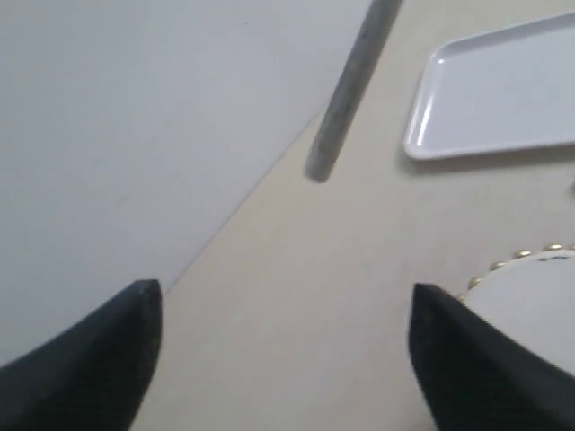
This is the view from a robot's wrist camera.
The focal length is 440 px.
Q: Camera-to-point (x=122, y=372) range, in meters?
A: 0.094 m
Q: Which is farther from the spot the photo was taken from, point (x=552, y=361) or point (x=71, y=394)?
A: point (x=552, y=361)
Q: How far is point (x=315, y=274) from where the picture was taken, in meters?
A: 0.453 m
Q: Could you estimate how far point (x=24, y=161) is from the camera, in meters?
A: 0.428 m
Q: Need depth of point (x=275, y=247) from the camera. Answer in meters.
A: 0.510 m
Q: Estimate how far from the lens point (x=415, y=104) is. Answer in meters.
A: 0.523 m
